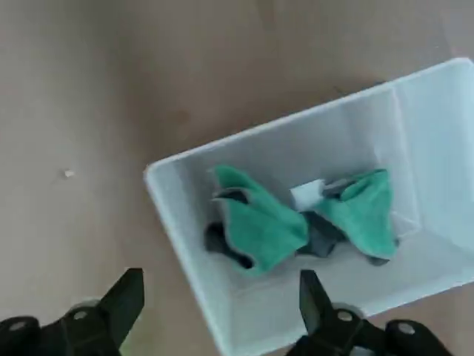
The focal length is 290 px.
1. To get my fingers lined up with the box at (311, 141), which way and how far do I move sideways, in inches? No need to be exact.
right by 4
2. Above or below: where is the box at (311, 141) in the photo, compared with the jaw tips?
above
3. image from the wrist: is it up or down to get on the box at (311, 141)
up
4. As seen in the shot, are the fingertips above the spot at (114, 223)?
no
